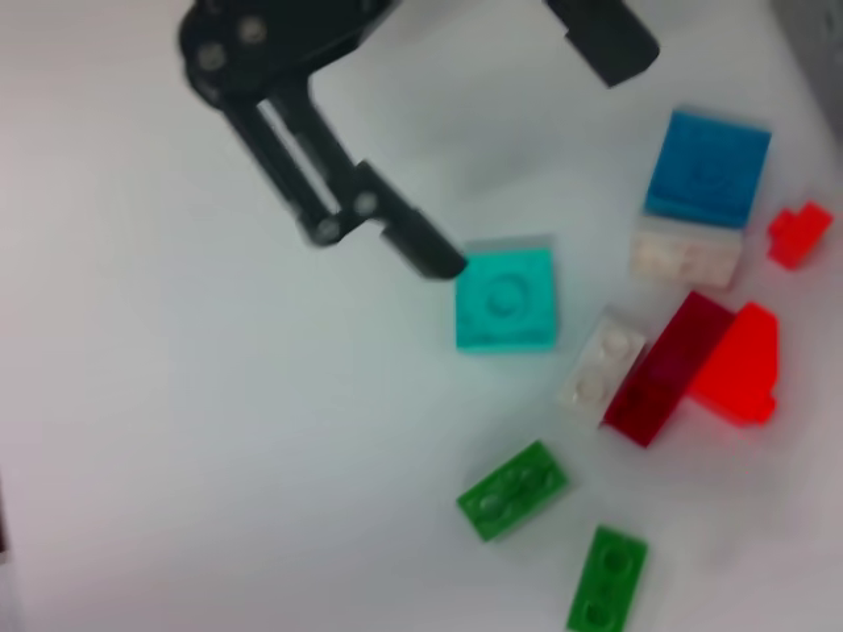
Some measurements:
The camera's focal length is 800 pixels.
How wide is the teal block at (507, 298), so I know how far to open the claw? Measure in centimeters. About 3.2 centimeters across.
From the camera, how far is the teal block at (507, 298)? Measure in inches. Maybe 10.1 inches.
